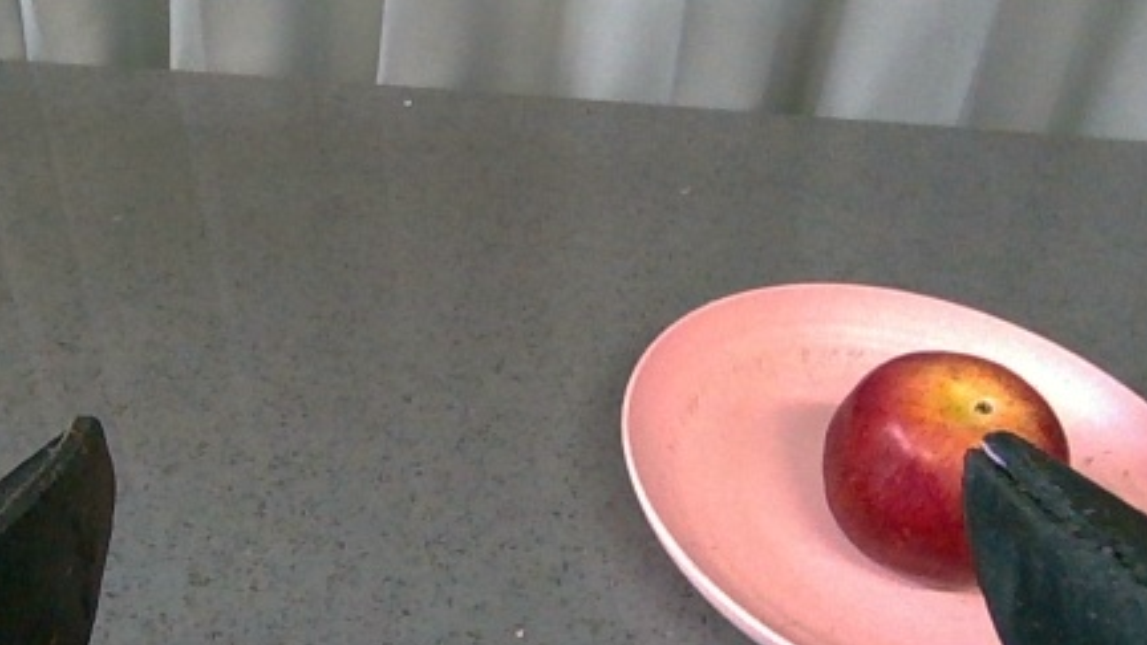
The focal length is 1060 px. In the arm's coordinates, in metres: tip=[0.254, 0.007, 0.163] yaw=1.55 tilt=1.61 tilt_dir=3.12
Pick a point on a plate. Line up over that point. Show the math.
Plate: at (736, 391)
Where the gripper would land: below the image
Gap right in the image ≈ 0.133 m
Gap up in the image ≈ 0.300 m
Image right, in the arm's axes = (cos(yaw), sin(yaw)) = (cos(1.55), sin(1.55)) = (0.021, 1.000)
Image up, in the arm's axes = (-sin(yaw), cos(yaw)) = (-1.000, 0.021)
Move = gap right * image right + gap up * image up = 0.133 * (0.021, 1.000) + 0.300 * (-1.000, 0.021) = (-0.297, 0.139) m
New position = tip + move = (0.254, 0.007) + (-0.297, 0.139) = (-0.043, 0.146) m
Distance to move = sqrt((-0.297)^2 + 0.139^2) = 0.328 m
Already lined up (within 0.02 m)? 0.328 >= 0.02, so no
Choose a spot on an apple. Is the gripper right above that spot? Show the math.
Apple: at (906, 423)
Where the gripper would land: below the image
Gap right in the image ≈ 0.160 m
Gap up in the image ≈ 0.210 m
Image right, in the arm's axes = (cos(yaw), sin(yaw)) = (cos(1.55), sin(1.55)) = (0.021, 1.000)
Image up, in the arm's axes = (-sin(yaw), cos(yaw)) = (-1.000, 0.021)
Move = gap right * image right + gap up * image up = 0.160 * (0.021, 1.000) + 0.210 * (-1.000, 0.021) = (-0.207, 0.164) m
New position = tip + move = (0.254, 0.007) + (-0.207, 0.164) = (0.047, 0.171) m
Distance to move = sqrt((-0.207)^2 + 0.164^2) = 0.264 m
Lined up (within 0.02 m)? 0.264 >= 0.02, so no
